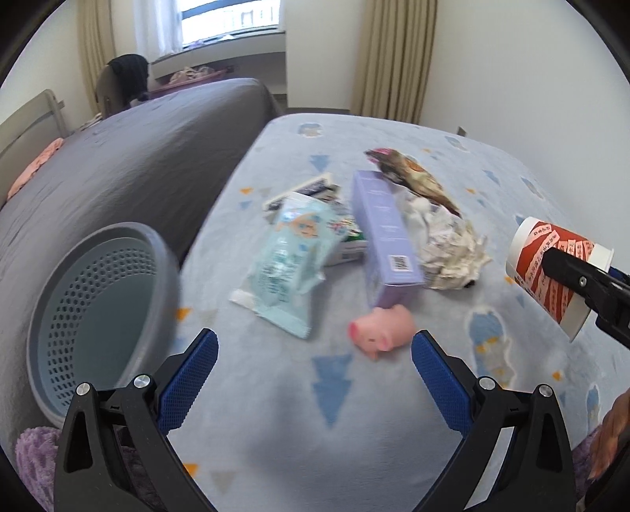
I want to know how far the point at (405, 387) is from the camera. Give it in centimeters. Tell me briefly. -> In camera coordinates, the point at (405, 387) has a depth of 15.5 centimeters.
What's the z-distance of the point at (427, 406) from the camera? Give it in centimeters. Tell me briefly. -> Relative to the camera, the point at (427, 406) sits at a depth of 14.4 centimeters.
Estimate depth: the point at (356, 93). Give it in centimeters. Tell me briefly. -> Seen from the camera, the point at (356, 93) lies at a depth of 146.4 centimeters.
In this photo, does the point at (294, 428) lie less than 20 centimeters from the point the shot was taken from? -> Yep.
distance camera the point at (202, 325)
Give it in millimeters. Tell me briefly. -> In camera coordinates, the point at (202, 325) has a depth of 181 millimeters.
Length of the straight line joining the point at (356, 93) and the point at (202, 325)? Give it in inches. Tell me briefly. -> The 3D distance between the point at (356, 93) and the point at (202, 325) comes to 74.3 inches.
